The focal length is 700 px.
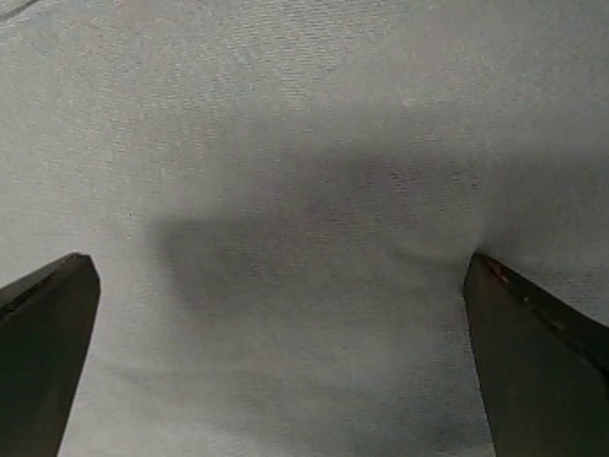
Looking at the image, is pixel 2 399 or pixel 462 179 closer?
pixel 2 399

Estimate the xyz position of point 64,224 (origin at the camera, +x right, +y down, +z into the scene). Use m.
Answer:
(-0.063, -0.001, 0.182)

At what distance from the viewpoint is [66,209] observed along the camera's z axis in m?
0.179

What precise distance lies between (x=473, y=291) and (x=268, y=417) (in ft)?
0.242

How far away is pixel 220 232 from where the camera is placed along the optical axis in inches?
6.58

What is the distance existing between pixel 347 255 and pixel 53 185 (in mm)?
78

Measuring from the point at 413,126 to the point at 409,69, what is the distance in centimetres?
1.2

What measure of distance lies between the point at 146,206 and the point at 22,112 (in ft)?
0.126

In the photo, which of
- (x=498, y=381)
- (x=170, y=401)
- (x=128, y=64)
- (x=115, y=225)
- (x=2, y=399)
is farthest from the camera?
(x=170, y=401)

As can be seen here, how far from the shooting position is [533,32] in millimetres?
124

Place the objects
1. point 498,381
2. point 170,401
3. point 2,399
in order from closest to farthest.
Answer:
point 2,399 → point 498,381 → point 170,401

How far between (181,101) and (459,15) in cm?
6.3

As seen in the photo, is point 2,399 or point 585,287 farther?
point 585,287

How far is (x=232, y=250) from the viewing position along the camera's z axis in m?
0.168

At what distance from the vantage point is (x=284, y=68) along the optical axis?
0.142 metres

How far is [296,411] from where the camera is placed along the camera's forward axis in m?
0.186

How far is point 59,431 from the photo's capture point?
0.131 meters

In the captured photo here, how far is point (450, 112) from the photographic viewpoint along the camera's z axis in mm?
136

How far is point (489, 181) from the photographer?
0.140 metres

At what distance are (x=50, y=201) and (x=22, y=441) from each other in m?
0.080

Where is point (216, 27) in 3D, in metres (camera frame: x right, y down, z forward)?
(-0.018, -0.042, 0.143)

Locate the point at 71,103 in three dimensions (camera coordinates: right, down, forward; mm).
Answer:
(-55, -30, 163)

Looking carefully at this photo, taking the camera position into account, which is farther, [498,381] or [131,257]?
[131,257]
